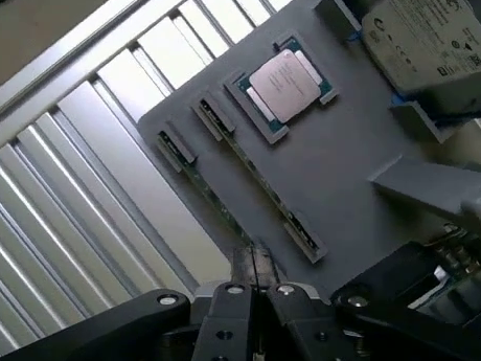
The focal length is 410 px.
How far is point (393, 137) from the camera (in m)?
0.311
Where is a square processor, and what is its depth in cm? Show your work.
Position in the image: (284, 87)
Edge pixels: (257, 110), (314, 66)
Size in pixels = sqrt((314 - 257)^2 + (110 - 66)^2) = 72 px
Actual size ≈ 5.2 cm
Depth = focal length * actual size / size in pixels = 410 * 5.2 / 72 = 29.6 cm
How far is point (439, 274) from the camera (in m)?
0.242
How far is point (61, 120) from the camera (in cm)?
32.8
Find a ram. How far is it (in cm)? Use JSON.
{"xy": [216, 201], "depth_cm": 30.1}
